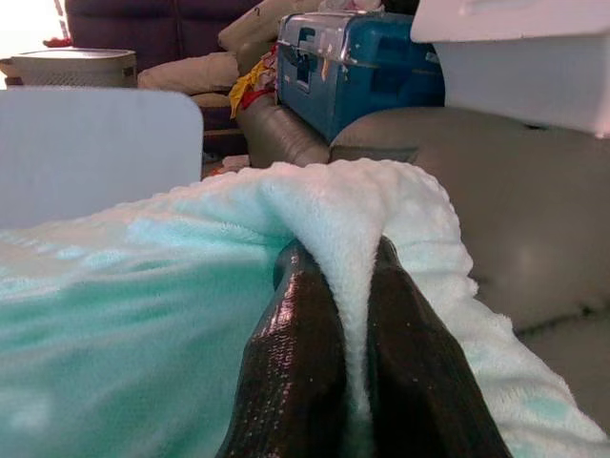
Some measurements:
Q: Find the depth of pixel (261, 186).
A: Approx. 0.105 metres
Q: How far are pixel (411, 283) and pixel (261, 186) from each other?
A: Approx. 0.052 metres
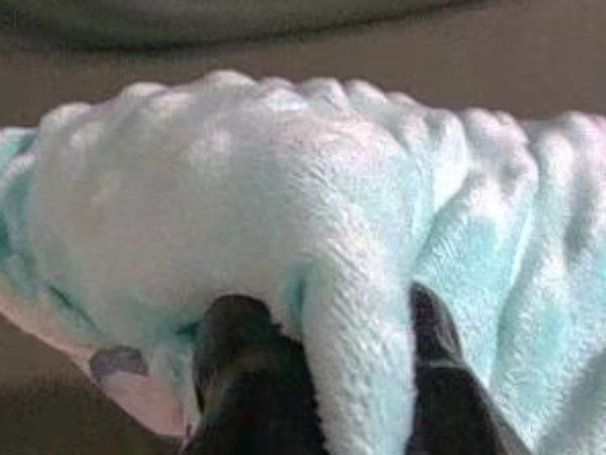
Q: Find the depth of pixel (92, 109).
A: Approx. 0.145 metres
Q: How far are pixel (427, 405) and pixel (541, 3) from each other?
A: Approx. 0.453 metres
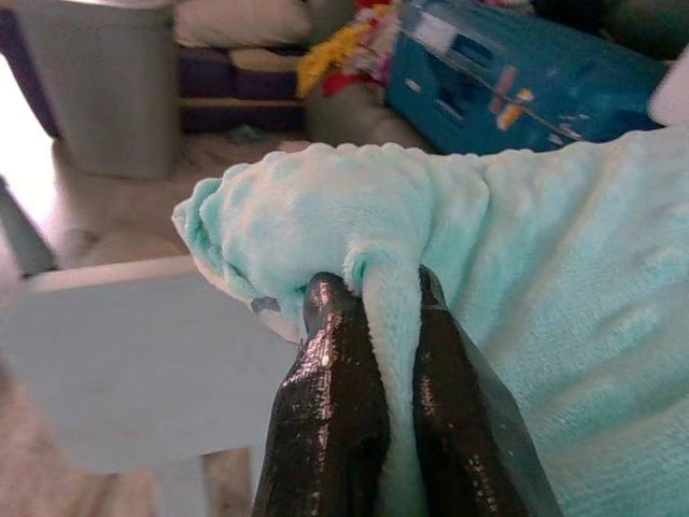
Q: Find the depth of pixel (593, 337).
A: Approx. 0.098 metres
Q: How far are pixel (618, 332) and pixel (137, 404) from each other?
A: Approx. 0.355 metres
